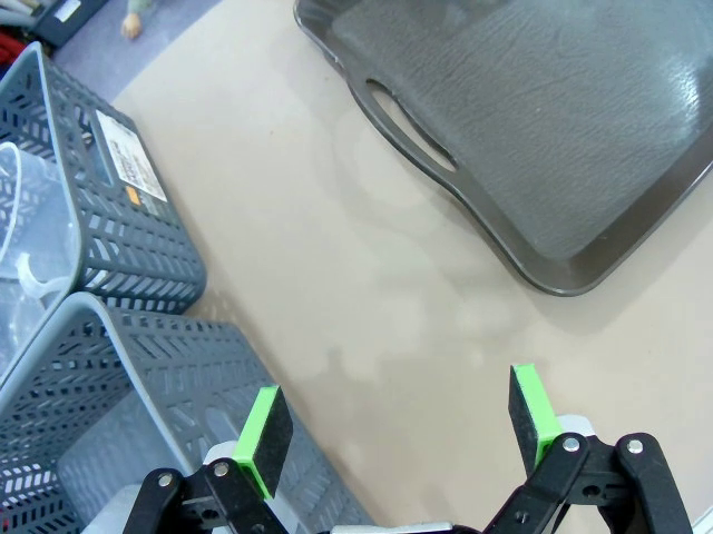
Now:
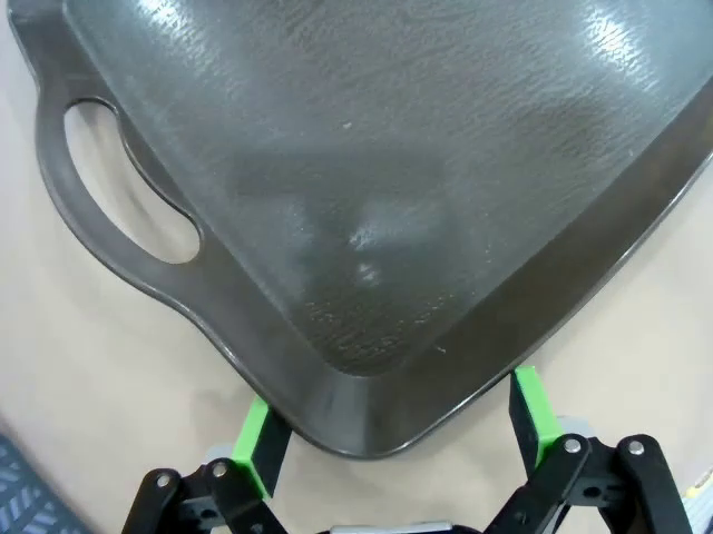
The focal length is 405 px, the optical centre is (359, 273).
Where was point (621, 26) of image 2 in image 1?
[679, 55]
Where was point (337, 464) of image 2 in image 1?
[537, 331]
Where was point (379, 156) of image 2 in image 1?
[556, 127]
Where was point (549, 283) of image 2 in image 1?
[661, 196]
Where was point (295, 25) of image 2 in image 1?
[500, 56]
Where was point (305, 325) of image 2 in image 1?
[521, 222]
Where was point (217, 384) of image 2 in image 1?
[458, 265]
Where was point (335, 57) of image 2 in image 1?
[526, 74]
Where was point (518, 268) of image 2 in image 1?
[642, 194]
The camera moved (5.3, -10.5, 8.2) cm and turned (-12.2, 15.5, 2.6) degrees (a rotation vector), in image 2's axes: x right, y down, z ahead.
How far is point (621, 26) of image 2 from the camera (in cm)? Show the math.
Same point in image 1: (679, 55)
Lens distortion: too large to triangulate
Depth by eye ≈ 14.5 cm
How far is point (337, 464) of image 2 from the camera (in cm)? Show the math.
Same point in image 1: (537, 331)
Lens distortion: too large to triangulate
Depth by eye ≈ 16.8 cm
